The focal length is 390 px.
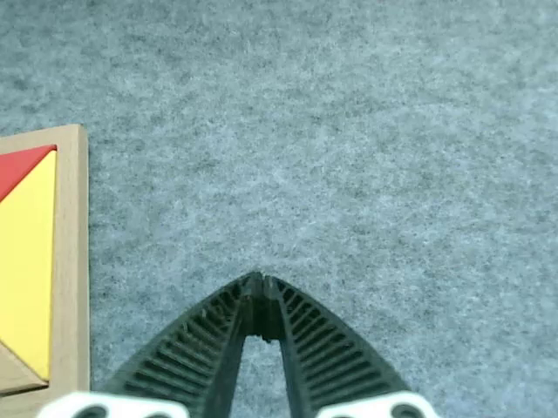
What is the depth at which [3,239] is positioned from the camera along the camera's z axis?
158 mm

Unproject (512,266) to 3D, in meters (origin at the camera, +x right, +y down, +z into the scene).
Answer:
(0.087, 0.022, 0.153)

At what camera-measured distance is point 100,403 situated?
0.075m

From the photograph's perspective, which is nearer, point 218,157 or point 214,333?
point 214,333

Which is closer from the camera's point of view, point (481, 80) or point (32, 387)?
point (32, 387)

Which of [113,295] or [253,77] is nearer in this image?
[113,295]

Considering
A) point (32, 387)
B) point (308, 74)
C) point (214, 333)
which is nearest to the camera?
point (214, 333)

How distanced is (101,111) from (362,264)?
0.142 m

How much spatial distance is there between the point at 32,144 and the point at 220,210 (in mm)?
90

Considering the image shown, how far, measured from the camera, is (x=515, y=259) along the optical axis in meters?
0.154

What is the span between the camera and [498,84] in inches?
7.22

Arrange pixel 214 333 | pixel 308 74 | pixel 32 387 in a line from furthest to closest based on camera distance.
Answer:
pixel 308 74
pixel 32 387
pixel 214 333

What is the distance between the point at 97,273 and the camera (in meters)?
0.161

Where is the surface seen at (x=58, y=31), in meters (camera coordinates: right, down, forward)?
(-0.123, -0.095, 0.209)

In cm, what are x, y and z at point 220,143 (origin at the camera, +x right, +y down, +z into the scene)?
(-3.2, -3.0, 18.0)

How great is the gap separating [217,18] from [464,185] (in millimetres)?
149

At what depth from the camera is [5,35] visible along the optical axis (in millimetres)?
211

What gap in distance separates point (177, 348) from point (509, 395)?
0.384 ft

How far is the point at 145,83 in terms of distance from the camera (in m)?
0.194

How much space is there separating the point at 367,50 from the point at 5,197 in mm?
176

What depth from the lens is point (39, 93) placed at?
0.642 feet

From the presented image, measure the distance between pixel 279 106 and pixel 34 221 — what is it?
0.378 feet

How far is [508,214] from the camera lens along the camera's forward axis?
0.527 feet
